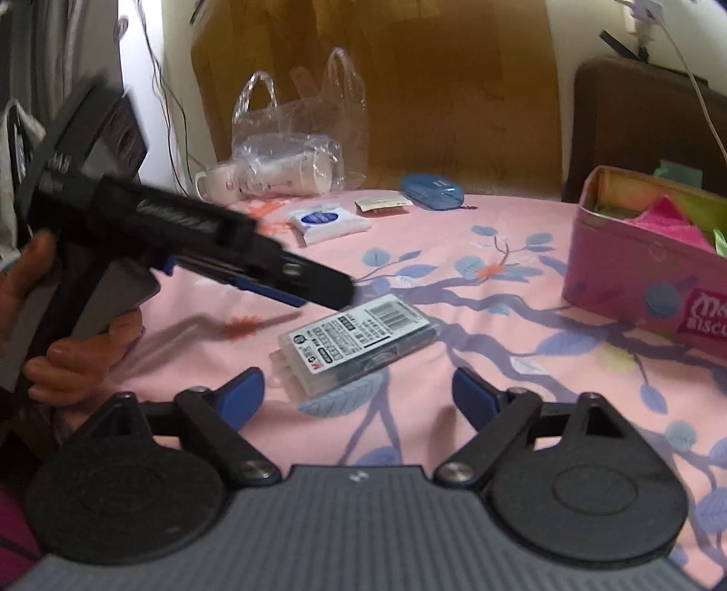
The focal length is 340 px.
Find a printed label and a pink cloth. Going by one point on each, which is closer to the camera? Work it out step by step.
Printed label: at (326, 343), depth ≈ 16.4 cm
Pink cloth: at (485, 269), depth ≈ 22.8 cm
Depths: 16.4 < 22.8
Answer: printed label
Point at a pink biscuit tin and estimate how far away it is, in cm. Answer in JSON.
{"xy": [627, 273], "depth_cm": 15.1}
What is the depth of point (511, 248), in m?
0.254
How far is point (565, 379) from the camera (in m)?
0.127
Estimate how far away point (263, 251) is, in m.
0.110
